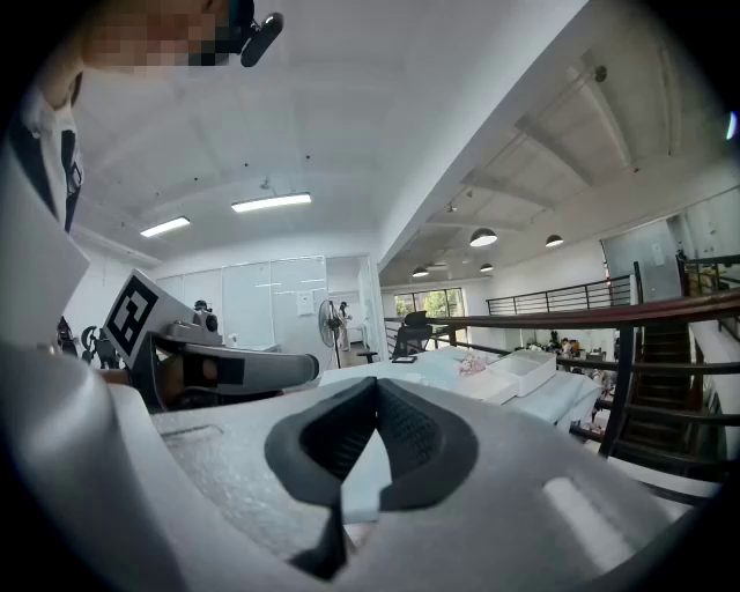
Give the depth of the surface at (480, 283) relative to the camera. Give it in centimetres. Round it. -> 631 cm
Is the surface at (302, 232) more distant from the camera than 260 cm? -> Yes
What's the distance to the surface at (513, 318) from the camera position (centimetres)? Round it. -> 85 cm
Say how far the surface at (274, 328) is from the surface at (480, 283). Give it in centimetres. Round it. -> 703 cm
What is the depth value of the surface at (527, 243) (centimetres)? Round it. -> 457 cm
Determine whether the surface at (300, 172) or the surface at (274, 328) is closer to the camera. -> The surface at (300, 172)
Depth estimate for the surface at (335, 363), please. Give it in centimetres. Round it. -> 305 cm
